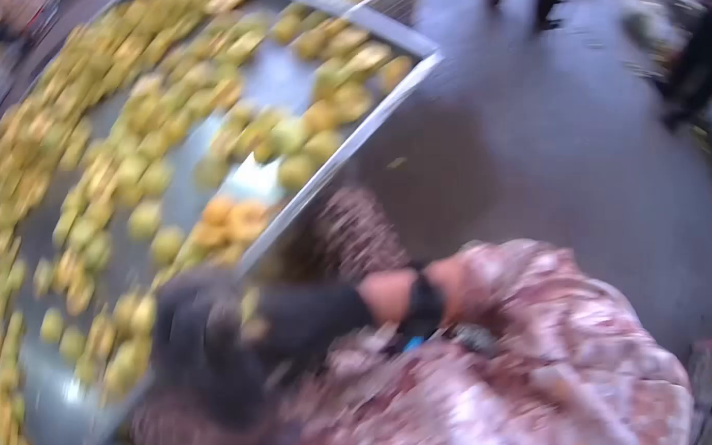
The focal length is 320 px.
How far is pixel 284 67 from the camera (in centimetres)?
59.6

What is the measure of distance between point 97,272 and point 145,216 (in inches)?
5.98

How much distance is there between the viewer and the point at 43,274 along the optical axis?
1.354 feet

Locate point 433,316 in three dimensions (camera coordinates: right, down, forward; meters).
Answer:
(0.075, 0.087, 0.283)

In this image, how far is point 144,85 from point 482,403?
0.80 m

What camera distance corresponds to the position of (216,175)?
20.53 inches

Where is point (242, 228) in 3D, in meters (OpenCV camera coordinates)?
(-0.174, 0.009, 0.469)

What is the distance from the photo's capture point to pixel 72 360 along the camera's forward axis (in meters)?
0.40

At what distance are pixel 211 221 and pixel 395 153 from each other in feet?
2.52

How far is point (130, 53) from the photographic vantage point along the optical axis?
1.877 ft

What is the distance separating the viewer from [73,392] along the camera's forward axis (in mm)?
387

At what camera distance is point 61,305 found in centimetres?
41.2

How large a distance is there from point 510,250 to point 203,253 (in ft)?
1.39

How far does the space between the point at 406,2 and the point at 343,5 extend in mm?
335

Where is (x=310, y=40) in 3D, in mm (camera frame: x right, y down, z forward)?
(-86, -387, 591)

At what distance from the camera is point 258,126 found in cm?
51.6

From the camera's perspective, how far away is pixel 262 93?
0.58 m

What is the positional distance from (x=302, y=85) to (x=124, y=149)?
0.40 m
